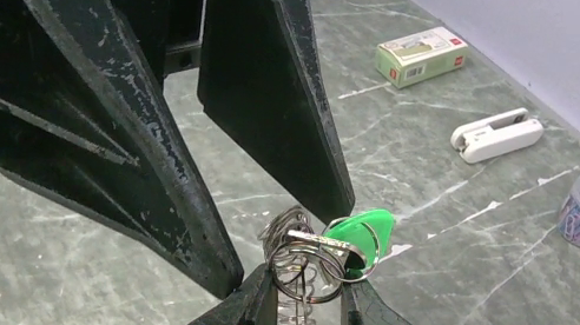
Suppose I flip the picture like a mirror. Where does the white stapler at (x=498, y=136) land relative to the green-headed key at (x=358, y=232): right or left?
left
Sliding the white stapler at (x=498, y=136) straight sideways in the image until it meets the green-headed key at (x=358, y=232), which direction would it travel: right or left?
left
For a loop over y counting down from height-1 in top-left-origin pixel coordinates, which is reached first, the green-headed key at (x=358, y=232) or the white stapler at (x=498, y=136)?
the green-headed key
